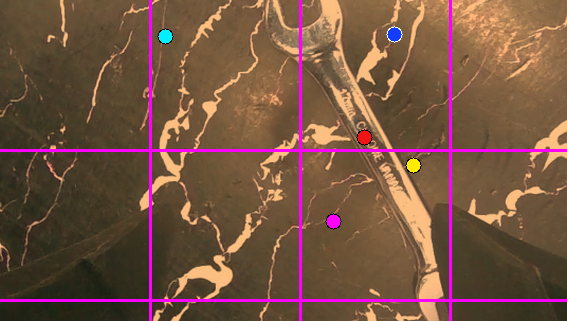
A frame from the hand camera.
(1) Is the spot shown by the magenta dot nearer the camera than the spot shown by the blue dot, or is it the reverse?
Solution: Between the spot shown by the magenta dot and the spot shown by the blue dot, the one more in the foreground is the spot shown by the blue dot.
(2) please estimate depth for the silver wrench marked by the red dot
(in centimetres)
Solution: The depth of the silver wrench marked by the red dot is 21.1 cm.
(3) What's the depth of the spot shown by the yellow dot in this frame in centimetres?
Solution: The spot shown by the yellow dot appears at a camera distance of 21.2 cm.
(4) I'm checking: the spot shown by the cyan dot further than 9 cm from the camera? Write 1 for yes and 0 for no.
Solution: 1
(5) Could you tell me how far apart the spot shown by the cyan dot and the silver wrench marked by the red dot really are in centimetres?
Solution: The estimated distance from the silver wrench marked by the red dot to the spot shown by the cyan dot is 10.5 cm.
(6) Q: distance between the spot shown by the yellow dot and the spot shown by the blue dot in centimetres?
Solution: The actual distance between the spot shown by the yellow dot and the spot shown by the blue dot is close to 6.1 cm.
